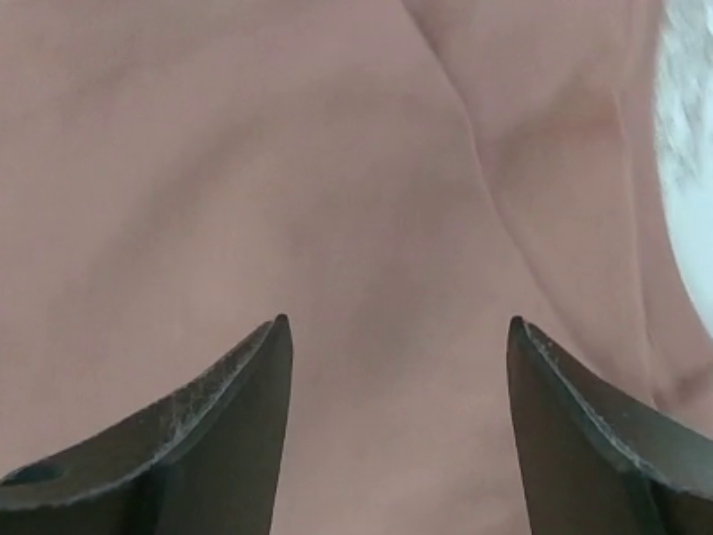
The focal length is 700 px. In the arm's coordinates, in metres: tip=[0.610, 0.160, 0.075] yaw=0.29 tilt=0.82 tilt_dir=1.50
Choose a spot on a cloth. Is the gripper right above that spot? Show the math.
Cloth: at (347, 103)
Spot straight below the gripper: (334, 295)
Offset right in the picture ≈ 0.003 m
Offset up in the picture ≈ 0.052 m
Picture right, in the arm's axes = (cos(yaw), sin(yaw)) = (cos(0.29), sin(0.29)) = (0.958, 0.286)
Picture up, in the arm's axes = (-sin(yaw), cos(yaw)) = (-0.286, 0.958)
Move = offset right * picture right + offset up * picture up = 0.003 * (0.958, 0.286) + 0.052 * (-0.286, 0.958) = (-0.012, 0.051) m
New position = tip + move = (0.610, 0.160) + (-0.012, 0.051) = (0.598, 0.211) m
Distance to move = sqrt((-0.012)^2 + 0.051^2) = 0.052 m
Lined up (within 0.02 m)? 0.052 >= 0.02, so no
